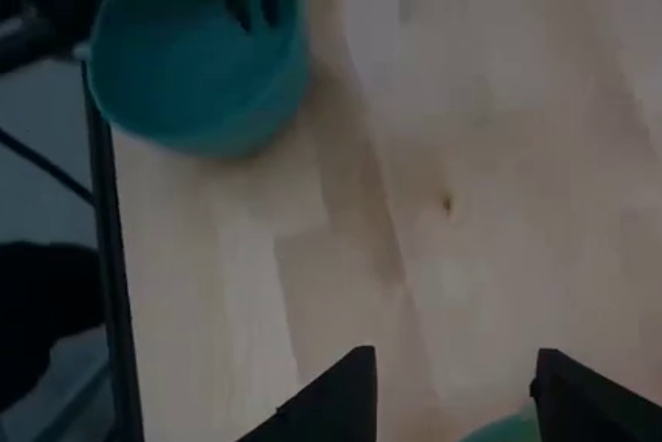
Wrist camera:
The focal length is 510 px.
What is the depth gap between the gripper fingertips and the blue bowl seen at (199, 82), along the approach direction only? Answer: 0.309 meters
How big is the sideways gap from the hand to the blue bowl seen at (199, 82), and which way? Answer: 0.162 meters left
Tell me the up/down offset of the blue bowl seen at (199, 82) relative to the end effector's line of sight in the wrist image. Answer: 0.062 meters up
